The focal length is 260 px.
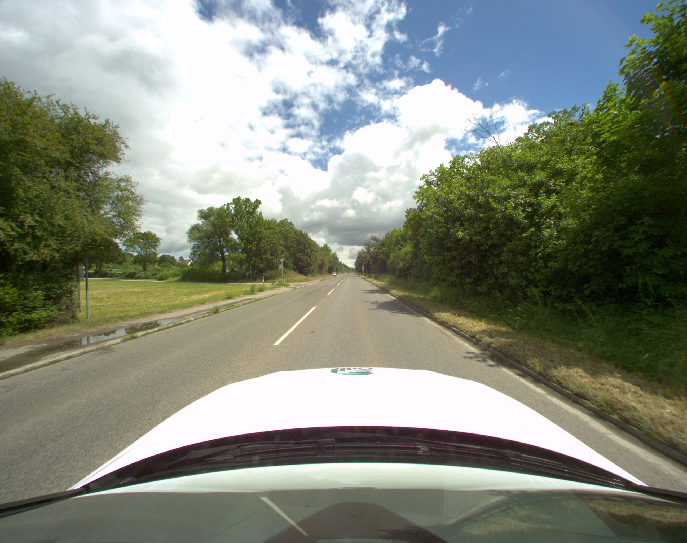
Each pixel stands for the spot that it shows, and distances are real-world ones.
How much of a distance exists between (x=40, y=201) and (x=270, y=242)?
130 feet

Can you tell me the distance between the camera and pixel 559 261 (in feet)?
24.1

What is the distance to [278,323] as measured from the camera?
7909mm

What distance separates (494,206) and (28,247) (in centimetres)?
1377

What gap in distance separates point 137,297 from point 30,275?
19.3 m

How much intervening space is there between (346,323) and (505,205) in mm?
6529

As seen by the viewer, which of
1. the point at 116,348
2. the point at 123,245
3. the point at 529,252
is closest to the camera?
the point at 116,348

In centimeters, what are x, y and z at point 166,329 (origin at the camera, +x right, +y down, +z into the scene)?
(-577, 187, 814)

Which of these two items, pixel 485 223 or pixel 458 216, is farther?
pixel 458 216

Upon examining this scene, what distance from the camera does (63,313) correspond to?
26.7ft

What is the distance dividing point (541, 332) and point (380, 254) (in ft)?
153

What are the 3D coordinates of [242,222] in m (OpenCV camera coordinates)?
(-20.78, -9.18, 50.43)

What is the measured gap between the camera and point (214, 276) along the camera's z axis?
49163mm

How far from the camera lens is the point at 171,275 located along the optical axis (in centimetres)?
5978

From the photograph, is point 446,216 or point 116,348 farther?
point 446,216

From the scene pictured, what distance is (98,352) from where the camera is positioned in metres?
5.78

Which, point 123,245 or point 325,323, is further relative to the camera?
point 123,245

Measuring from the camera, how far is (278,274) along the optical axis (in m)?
45.2

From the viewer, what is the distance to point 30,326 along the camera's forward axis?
25.1 feet

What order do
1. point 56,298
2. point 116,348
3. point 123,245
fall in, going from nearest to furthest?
point 116,348 < point 56,298 < point 123,245

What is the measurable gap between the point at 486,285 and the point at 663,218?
491 centimetres

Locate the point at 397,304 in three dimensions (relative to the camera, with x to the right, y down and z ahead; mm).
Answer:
(2239, 1569, 11752)

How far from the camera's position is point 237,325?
7.99 metres
